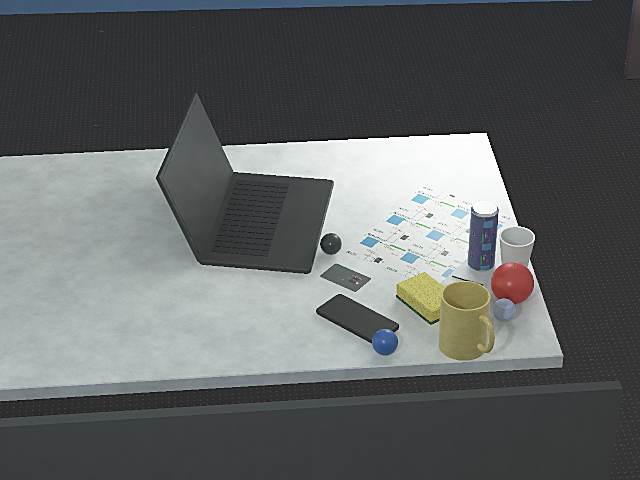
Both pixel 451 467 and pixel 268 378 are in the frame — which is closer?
pixel 451 467

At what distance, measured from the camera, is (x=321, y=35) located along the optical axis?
536.7 cm

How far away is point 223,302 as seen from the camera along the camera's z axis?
113.57 inches

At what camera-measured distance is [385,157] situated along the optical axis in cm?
330.7

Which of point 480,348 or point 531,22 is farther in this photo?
point 531,22

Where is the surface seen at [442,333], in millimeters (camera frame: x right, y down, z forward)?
(219, 167, 2737)

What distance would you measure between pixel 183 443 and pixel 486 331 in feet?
2.092

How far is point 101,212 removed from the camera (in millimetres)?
3135

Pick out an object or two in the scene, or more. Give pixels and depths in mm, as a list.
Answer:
- ball (385, 342): 2724 mm
- laptop (239, 204): 3135 mm

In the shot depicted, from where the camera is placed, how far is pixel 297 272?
295.7cm

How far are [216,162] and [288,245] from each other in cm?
27.0

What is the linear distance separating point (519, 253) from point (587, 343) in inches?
44.17

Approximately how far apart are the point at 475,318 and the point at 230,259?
0.542 metres

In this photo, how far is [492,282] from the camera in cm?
285.8

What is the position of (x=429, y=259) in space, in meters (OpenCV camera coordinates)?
(0.215, 0.038, 2.996)

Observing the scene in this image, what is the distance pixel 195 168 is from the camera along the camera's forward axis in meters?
3.049

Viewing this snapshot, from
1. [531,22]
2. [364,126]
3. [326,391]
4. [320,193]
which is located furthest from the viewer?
[531,22]

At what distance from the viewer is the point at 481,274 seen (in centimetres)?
295.5
